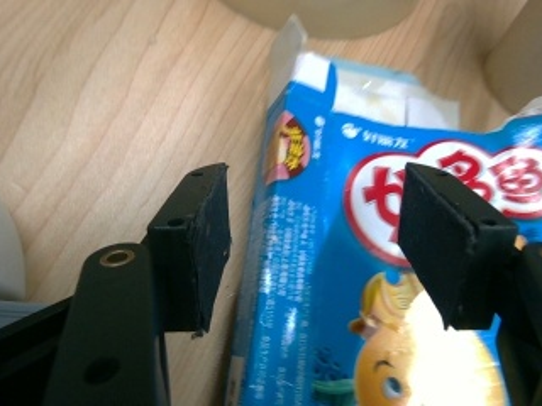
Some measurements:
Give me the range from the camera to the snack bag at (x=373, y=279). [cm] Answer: 11.3 centimetres
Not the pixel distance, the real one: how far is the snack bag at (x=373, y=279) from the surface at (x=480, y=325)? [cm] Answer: 3.9 centimetres
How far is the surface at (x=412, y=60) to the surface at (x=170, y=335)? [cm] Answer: 16.5 centimetres
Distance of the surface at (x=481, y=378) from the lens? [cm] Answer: 10.4 centimetres
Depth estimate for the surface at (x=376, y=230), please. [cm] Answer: 12.0 centimetres
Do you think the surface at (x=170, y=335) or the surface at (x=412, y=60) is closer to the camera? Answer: The surface at (x=170, y=335)
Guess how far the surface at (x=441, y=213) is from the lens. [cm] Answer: 8.0 centimetres
